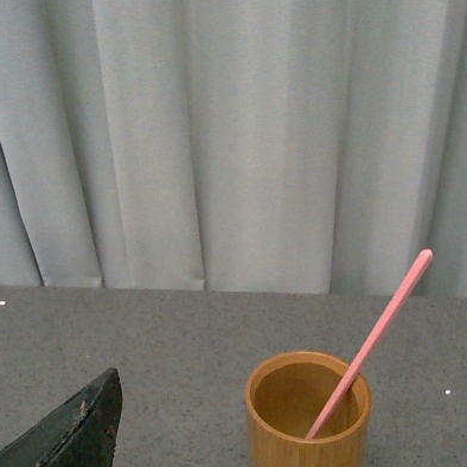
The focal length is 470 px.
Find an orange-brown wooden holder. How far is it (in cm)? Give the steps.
Pixel: (306, 466)
Opposite edges: (249, 452), (362, 452)
Size in the image = 362 - 249 = 113 px
Real size: about 7.2 cm
Distance from the camera = focal length * real size / size in the image = 470 * 7.2 / 113 = 29.9 cm
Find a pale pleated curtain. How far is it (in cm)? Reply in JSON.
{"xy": [244, 126], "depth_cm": 53.9}
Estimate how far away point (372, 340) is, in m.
0.306
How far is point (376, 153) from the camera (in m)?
0.569
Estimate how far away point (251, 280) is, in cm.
64.5
